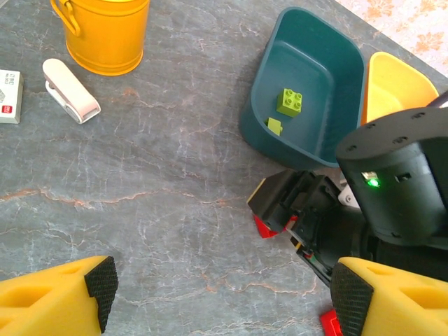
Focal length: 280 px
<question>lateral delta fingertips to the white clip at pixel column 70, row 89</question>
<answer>Around 0.162m to the left.</answer>
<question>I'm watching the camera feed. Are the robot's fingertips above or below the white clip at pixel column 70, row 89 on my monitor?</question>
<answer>In the camera image, the robot's fingertips are below the white clip at pixel column 70, row 89.</answer>
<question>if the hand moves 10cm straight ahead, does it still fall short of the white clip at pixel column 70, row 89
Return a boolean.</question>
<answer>True</answer>
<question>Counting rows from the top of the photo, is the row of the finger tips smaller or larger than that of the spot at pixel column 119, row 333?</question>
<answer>The row number is smaller for the finger tips.</answer>
